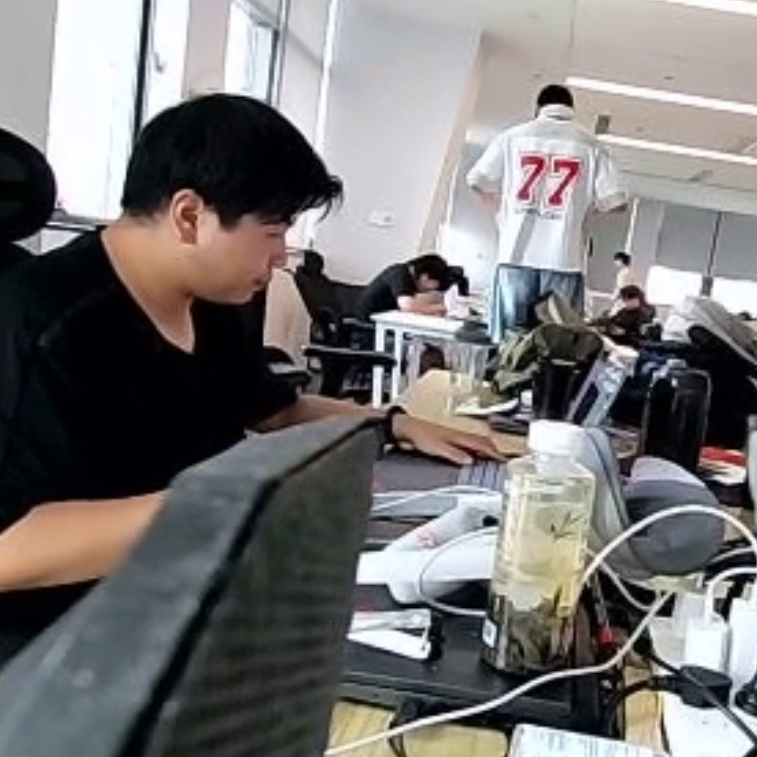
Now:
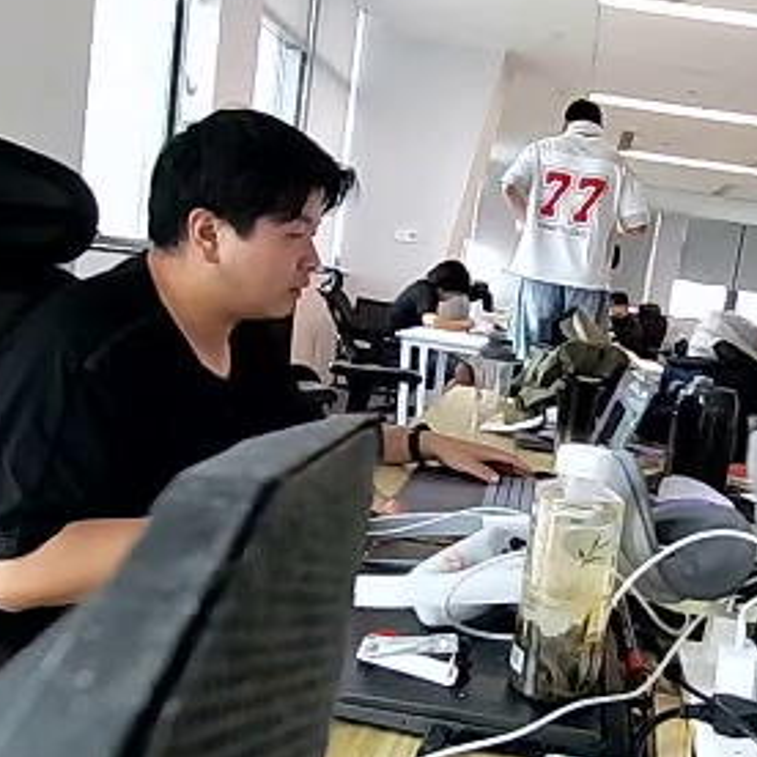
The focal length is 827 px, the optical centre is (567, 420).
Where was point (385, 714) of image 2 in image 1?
[358, 688]
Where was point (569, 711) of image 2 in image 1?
[540, 683]
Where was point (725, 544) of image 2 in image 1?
[695, 521]
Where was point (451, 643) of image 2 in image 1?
[424, 618]
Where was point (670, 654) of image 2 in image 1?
[640, 628]
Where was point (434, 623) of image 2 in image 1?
[407, 600]
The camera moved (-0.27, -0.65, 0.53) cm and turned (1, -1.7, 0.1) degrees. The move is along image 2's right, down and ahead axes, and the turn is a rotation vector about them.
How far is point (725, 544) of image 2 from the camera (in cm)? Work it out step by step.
Match in image 1: (695, 521)
Lens distortion: small
Without the rotation = (695, 521) rotated by (-1, 1.7, -0.1) degrees = (721, 536)
Shift in y = 536 - 544 = -8 px, too small to triangulate
Estimated depth: about 71.5 cm
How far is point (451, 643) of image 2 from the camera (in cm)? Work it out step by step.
Match in image 1: (424, 618)
Lens distortion: small
Without the rotation = (424, 618) rotated by (-1, 1.7, -0.1) degrees = (449, 633)
Shift in y = 633 - 643 = -10 px
Pixels from centre = 633 - 420 = 213 px
Depth = (focal length * move down - pixels from centre * move ahead) / shift = (827 * (-0.65) - 213 * 0.53) / (-10) = (-537.55 - 112.89) / (-10) = -650.44 / (-10) = 65.0 cm
